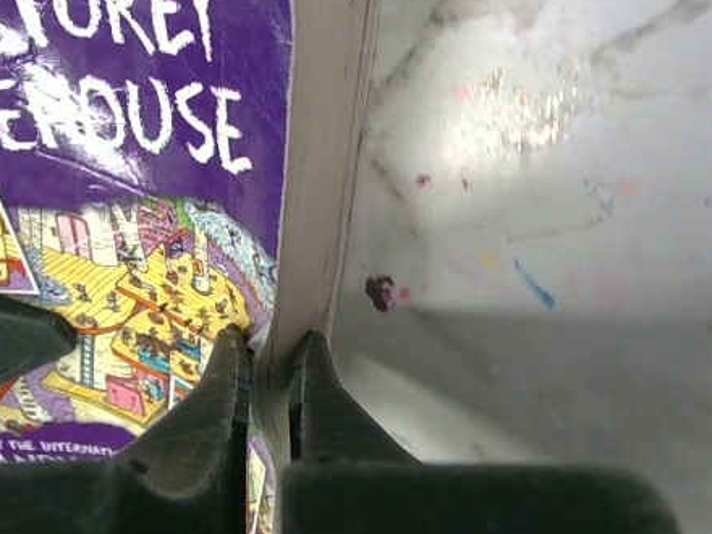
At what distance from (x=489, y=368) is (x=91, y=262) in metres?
0.10

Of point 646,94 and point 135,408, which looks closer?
point 646,94

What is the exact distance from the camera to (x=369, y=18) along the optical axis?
0.364 feet

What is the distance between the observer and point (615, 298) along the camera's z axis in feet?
0.35

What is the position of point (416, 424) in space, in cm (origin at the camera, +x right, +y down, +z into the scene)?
(1.4, 3.7, 15.2)

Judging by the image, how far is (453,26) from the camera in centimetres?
10.5

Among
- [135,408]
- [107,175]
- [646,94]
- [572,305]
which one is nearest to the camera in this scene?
[646,94]

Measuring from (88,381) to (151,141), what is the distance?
0.09m

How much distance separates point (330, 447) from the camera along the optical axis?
0.08 metres

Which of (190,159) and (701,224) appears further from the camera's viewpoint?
(190,159)

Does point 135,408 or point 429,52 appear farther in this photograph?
point 135,408

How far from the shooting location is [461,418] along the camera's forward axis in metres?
0.14

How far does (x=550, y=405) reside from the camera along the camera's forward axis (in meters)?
0.12

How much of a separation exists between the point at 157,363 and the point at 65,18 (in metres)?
0.09

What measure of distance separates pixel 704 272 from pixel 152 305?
0.12 metres

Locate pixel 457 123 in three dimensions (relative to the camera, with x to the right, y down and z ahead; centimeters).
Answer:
(1.8, -2.5, 11.2)

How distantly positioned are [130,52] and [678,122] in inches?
3.76

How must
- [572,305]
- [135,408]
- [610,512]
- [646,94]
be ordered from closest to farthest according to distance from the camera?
[610,512]
[646,94]
[572,305]
[135,408]

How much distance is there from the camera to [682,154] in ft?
0.30

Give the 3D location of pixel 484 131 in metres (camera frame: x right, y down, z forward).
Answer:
(0.022, -0.023, 0.110)

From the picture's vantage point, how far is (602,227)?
10.4cm

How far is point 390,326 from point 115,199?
2.70 inches

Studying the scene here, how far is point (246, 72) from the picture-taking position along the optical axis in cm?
10.7
